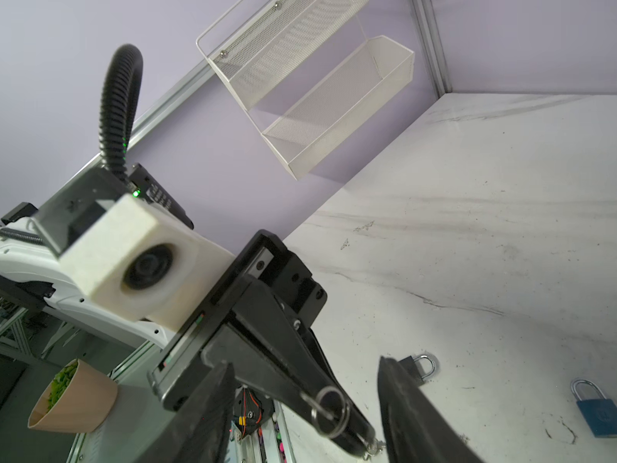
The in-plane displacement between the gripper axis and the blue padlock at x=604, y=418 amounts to 25.9 centimeters right and 15.1 centimeters down.
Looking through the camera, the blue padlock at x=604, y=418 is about 22.1 centimeters away.
